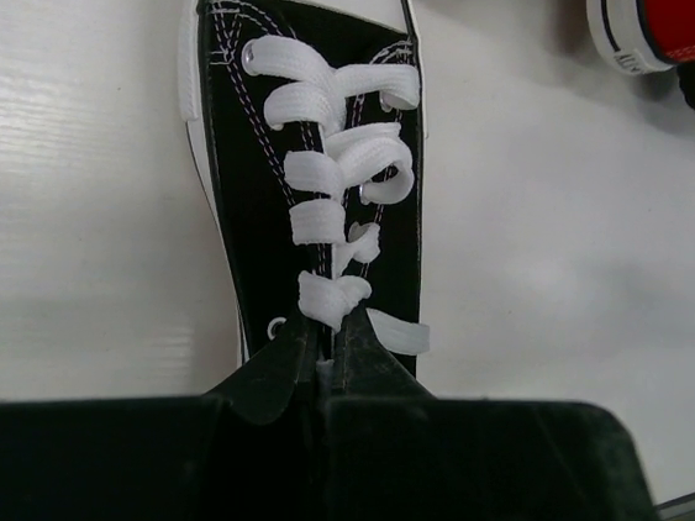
Of the point at (280, 21) and the point at (67, 26), the lower depth value goes to the point at (280, 21).
The point at (77, 232) sits 174 mm from the camera.
As far as I can tell, the point at (647, 185) is 333 mm from the camera.
The distance from the point at (280, 21) to the point at (77, 232) is 104 mm.
The distance from the camera to the point at (115, 384) comes out to 188 mm.
